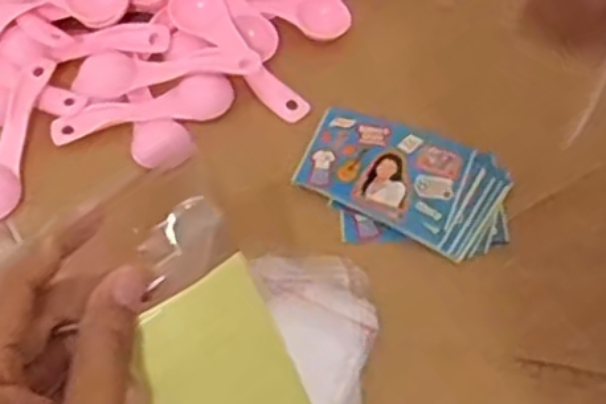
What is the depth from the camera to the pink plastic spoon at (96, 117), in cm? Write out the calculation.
Edge pixels: (51, 125), (233, 94)
Physical size across the line of sight ≈ 11.3 cm
Size in pixels = √((233 − 51)² + (125 − 94)²) = 185 px
Focal length ≈ 840 px
Distance = focal length × physical size ÷ size in pixels = 840 × 11.3 ÷ 185 = 51.3 cm
